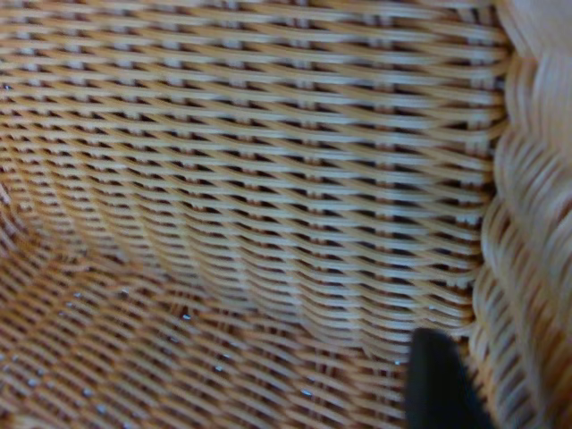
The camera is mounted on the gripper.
Tell me the distance from the camera to pixel (478, 408). Measure in mm. Return JSON. Answer: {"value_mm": 92}
Guess how far pixel (451, 358) is from the lens. Measure in mm. Return JSON. Answer: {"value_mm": 108}
Estimate how far pixel (451, 358) lies from pixel (435, 407) in the physical scene. Measure in mm. Return JSON. Answer: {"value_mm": 18}
Find the distance between pixel (435, 407) and the camera. Measure in mm. Return JSON. Answer: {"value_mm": 92}
